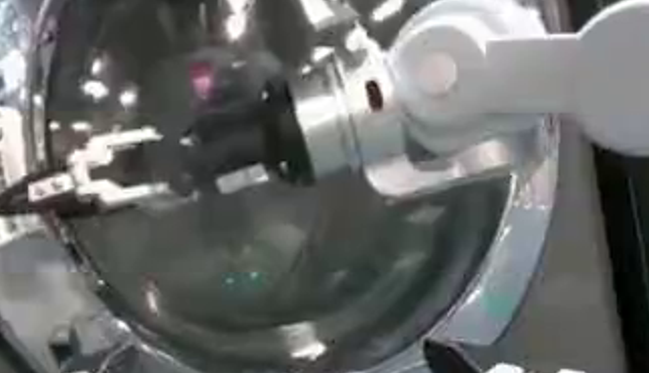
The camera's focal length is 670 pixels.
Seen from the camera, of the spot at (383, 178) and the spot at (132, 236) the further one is the spot at (132, 236).
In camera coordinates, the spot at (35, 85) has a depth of 485 millimetres.
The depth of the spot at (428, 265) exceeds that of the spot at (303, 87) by 241 millimetres.
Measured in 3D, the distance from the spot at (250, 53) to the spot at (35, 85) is 185 millimetres.
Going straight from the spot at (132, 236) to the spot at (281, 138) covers 217 millimetres.
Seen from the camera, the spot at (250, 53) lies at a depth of 577 millimetres.
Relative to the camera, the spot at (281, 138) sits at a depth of 378 millimetres.
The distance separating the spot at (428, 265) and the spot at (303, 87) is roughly 293 millimetres.
